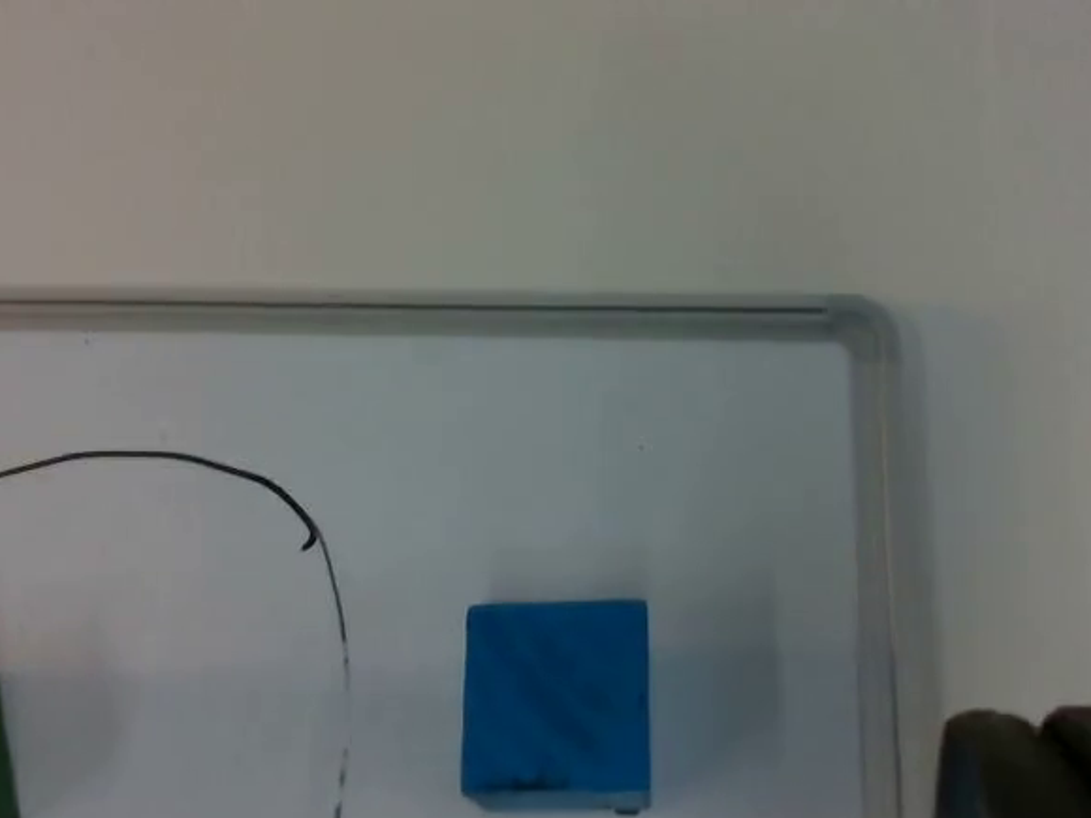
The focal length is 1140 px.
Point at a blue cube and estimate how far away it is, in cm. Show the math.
Location: (557, 702)
Endpoints: (463, 707), (649, 707)
Apparent size = 649 − 463 = 186 px
True size ≈ 4.9 cm
Depth = focal length × true size ÷ apparent size = 1140 × 4.9 ÷ 186 = 30.0 cm
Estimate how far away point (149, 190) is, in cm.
43.8
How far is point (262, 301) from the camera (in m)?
0.41
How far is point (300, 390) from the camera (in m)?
0.40
